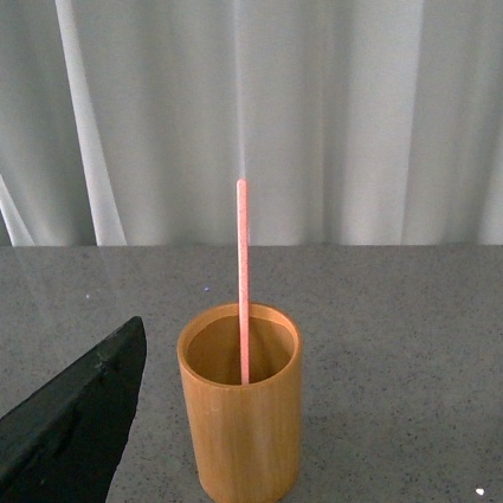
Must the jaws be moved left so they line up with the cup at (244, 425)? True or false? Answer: true
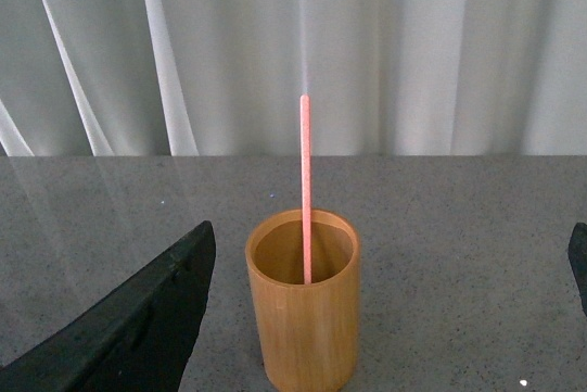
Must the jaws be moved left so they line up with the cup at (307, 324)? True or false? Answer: true
